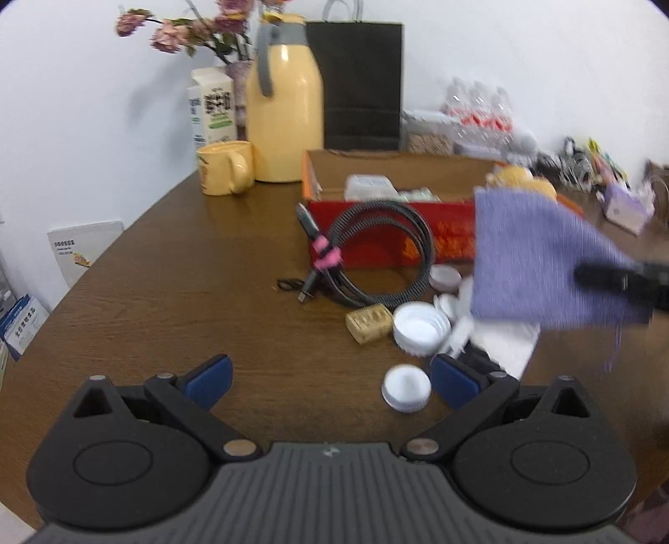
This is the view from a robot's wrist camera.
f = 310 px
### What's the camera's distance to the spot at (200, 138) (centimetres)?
55.4

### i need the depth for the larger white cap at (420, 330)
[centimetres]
21.0

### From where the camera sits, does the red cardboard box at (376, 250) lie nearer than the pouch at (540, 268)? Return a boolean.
False

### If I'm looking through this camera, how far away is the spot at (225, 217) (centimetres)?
41.2

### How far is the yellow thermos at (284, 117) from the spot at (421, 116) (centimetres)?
29.3

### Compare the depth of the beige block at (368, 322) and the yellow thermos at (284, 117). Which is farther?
yellow thermos

